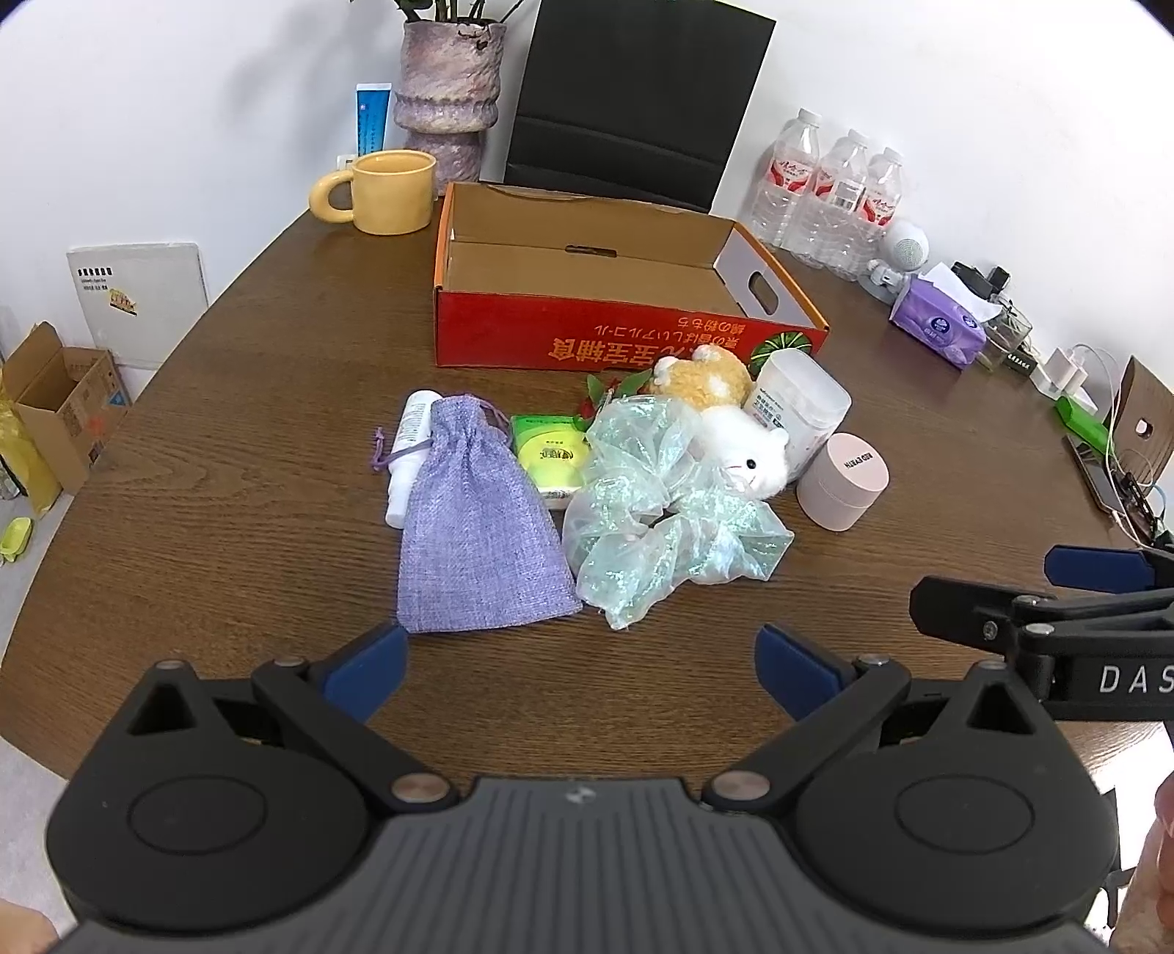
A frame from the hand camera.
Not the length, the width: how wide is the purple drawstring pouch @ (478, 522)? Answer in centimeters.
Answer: About 9 centimeters.
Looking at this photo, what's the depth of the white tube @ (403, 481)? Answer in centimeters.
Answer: About 30 centimeters.
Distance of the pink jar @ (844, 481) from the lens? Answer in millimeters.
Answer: About 347 millimeters.
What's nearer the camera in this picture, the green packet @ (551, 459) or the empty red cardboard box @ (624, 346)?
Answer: The green packet.
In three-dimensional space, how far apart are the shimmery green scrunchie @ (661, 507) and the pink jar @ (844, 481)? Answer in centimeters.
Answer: About 14 centimeters.
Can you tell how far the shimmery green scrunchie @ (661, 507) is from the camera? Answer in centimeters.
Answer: About 31 centimeters.
